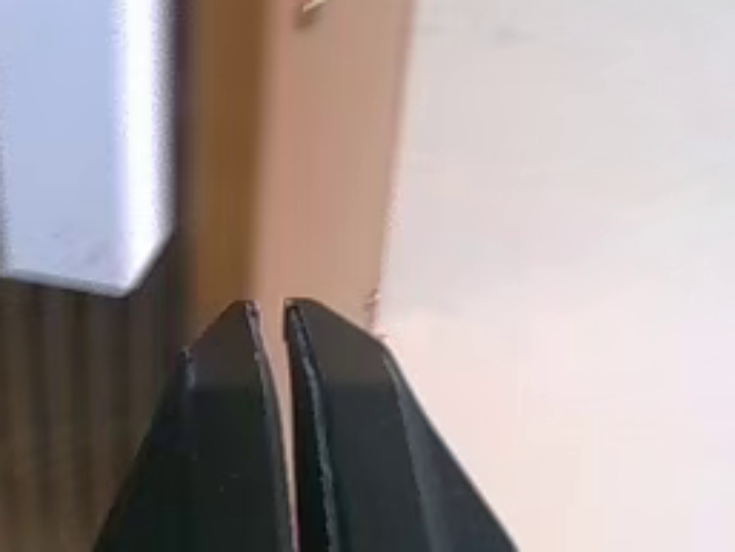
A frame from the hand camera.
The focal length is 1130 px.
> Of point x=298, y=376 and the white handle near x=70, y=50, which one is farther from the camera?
white handle near x=70, y=50
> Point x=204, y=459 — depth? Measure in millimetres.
80
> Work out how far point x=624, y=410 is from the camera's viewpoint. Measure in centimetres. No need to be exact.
34
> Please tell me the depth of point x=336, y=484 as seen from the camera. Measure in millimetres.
79
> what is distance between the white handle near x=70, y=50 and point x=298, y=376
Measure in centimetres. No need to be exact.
7
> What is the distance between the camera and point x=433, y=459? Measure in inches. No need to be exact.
3
